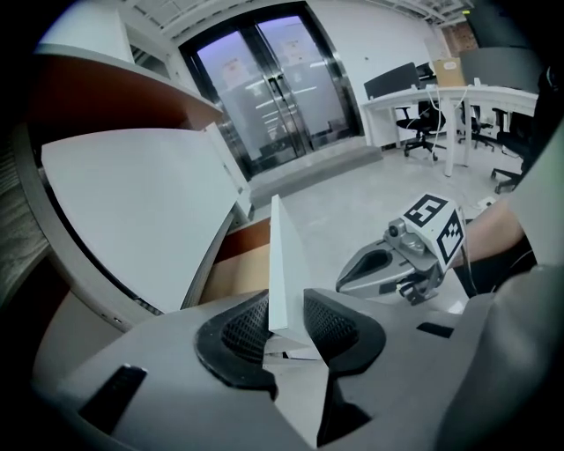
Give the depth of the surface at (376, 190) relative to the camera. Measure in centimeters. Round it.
approx. 105cm
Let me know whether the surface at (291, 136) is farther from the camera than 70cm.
yes
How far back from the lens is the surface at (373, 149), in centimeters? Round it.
approx. 149cm
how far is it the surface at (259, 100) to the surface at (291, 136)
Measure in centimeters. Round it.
approx. 64cm
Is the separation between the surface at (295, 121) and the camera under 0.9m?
no
